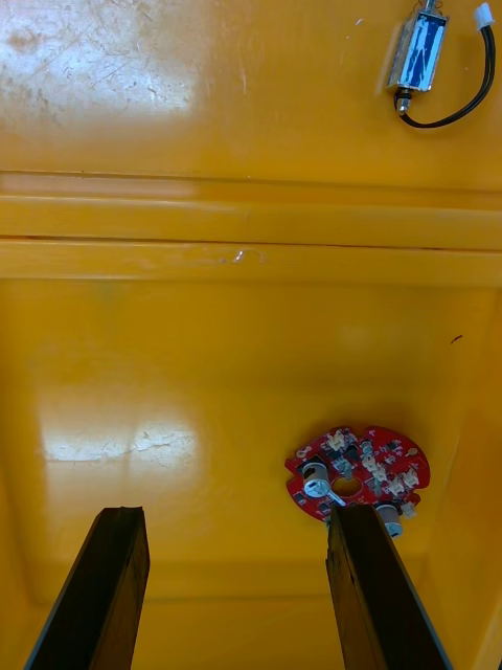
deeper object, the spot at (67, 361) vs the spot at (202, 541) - the spot at (202, 541)
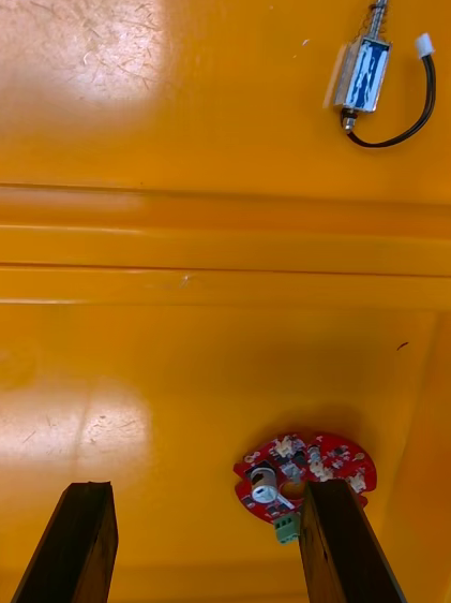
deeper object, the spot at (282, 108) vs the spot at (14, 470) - the spot at (14, 470)
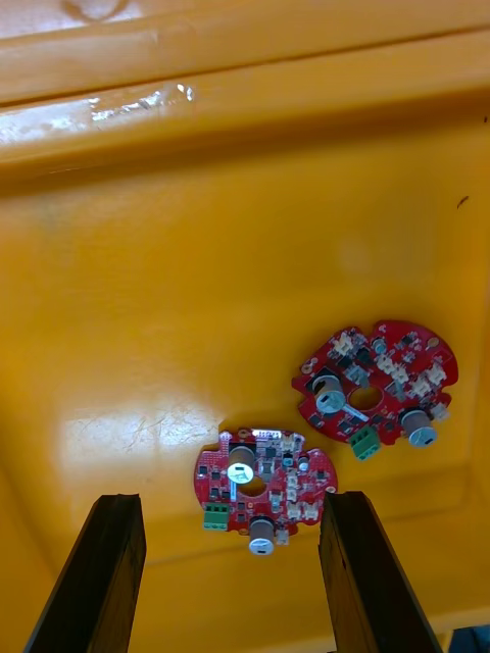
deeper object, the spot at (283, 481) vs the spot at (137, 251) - the spot at (283, 481)
